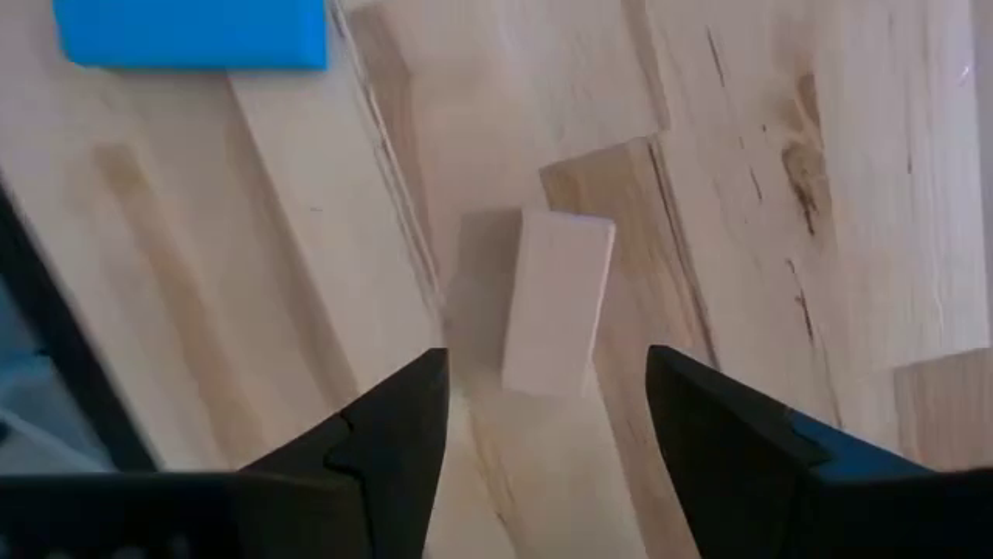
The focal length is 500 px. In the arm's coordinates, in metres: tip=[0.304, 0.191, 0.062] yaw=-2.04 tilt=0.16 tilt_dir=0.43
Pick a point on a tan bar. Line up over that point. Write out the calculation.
Tan bar: at (553, 302)
Spot straight below the gripper: (562, 285)
Error right in the image ≈ -0.004 m
Error up in the image ≈ -0.006 m
Image right, in the arm's axes = (cos(yaw), sin(yaw)) = (cos(-2.04), sin(-2.04)) = (-0.452, -0.892)
Image up, in the arm's axes = (-sin(yaw), cos(yaw)) = (0.892, -0.452)
Move = error right * image right + error up * image up = -0.004 * (-0.452, -0.892) + (-0.006) * (0.892, -0.452) = (-0.004, 0.006) m
Target = tip + move = (0.304, 0.191) + (-0.004, 0.006) = (0.300, 0.197) m
Distance to move = sqrt((-0.004)^2 + 0.006^2) = 0.007 m
Lined up already (within 0.02 m)? 0.007 < 0.02, so yes
